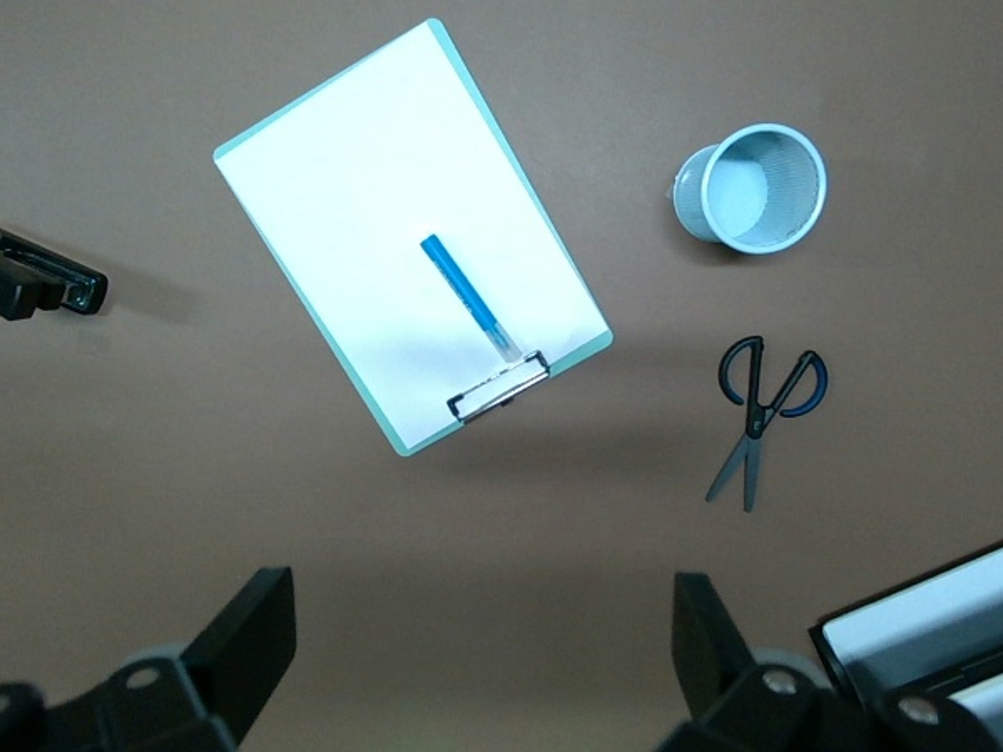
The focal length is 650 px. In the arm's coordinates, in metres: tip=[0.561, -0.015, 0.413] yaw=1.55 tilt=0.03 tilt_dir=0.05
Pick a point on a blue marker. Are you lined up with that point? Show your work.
Blue marker: at (463, 288)
Where the gripper would land: (514, 352)
Offset right in the image ≈ -0.042 m
Offset up in the image ≈ 0.058 m
Image right, in the arm's axes = (cos(yaw), sin(yaw)) = (cos(1.55), sin(1.55)) = (0.021, 1.000)
Image up, in the arm's axes = (-sin(yaw), cos(yaw)) = (-1.000, 0.021)
Move = offset right · image right + offset up · image up = -0.042 · (0.021, 1.000) + 0.058 · (-1.000, 0.021) = (-0.059, -0.041) m
Goal = tip + move = (0.561, -0.015) + (-0.059, -0.041) = (0.502, -0.056) m
Length of the move = √((-0.059)² + (-0.041)²) = 0.072 m
Lined up (within 0.02 m)? 0.072 ≥ 0.02, so no
